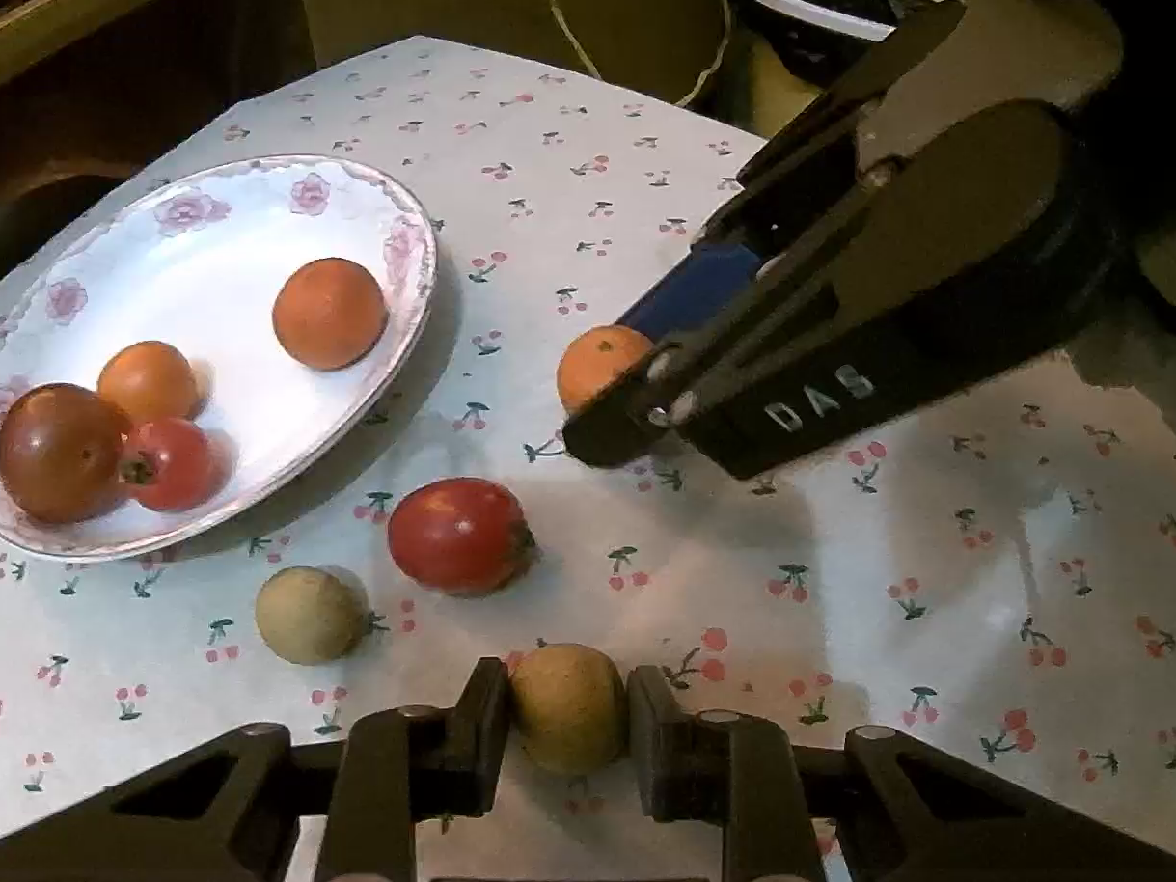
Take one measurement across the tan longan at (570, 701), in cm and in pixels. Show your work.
Physical size ≈ 2.9 cm
Edges: (561, 643), (582, 777)
Apparent size = √((582 - 561)² + (777 - 643)²) = 136 px
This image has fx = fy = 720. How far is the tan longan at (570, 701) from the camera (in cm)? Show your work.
Depth = focal length · physical size / apparent size = 720 · 2.9 / 136 = 15.4 cm
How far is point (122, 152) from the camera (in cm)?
33.2
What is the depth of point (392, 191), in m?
0.233
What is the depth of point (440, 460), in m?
0.211
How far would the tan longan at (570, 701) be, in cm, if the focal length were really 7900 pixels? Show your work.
Depth = focal length · physical size / apparent size = 7900 · 2.9 / 136 = 168.5 cm
